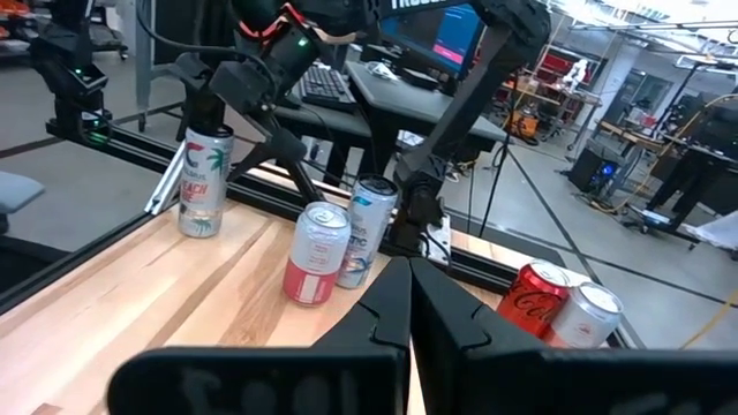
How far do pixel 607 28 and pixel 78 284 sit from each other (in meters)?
6.315

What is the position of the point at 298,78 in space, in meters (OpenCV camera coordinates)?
(-0.095, -0.163, 0.465)

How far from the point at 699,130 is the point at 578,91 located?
166.9 cm

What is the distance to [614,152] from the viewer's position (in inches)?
177.17

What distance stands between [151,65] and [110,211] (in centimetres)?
159.0

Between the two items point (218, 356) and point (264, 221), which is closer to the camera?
point (218, 356)

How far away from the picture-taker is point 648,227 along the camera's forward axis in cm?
401.0

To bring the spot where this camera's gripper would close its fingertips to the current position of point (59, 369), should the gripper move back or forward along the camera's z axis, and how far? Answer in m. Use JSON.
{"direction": "forward", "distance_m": 0.211}

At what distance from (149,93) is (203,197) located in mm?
2982

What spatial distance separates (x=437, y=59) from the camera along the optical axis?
122.7cm

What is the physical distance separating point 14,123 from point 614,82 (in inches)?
244.51

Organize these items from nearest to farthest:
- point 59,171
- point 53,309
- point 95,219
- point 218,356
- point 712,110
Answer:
1. point 218,356
2. point 53,309
3. point 95,219
4. point 59,171
5. point 712,110

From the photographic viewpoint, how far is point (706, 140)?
3.826 m

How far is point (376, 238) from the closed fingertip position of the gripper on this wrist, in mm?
380

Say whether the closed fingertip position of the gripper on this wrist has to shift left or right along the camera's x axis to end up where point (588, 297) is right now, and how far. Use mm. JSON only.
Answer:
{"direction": "right", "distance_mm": 256}

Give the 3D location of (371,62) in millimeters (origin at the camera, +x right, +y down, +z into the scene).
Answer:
(-9, -585, 1487)

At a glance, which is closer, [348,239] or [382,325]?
[382,325]

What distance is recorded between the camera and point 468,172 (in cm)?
400.7

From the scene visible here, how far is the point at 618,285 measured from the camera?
2762mm

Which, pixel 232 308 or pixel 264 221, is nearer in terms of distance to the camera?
pixel 232 308

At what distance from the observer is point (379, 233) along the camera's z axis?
0.490 metres

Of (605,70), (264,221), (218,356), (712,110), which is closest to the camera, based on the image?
(218,356)

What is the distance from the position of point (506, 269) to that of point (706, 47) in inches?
228.45

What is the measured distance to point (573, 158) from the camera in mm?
5228

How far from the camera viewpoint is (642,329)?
232.2cm

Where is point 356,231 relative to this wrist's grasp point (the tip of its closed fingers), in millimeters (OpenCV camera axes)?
(-32, 8, 369)

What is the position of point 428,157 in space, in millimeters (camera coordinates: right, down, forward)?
(83, -81, 578)
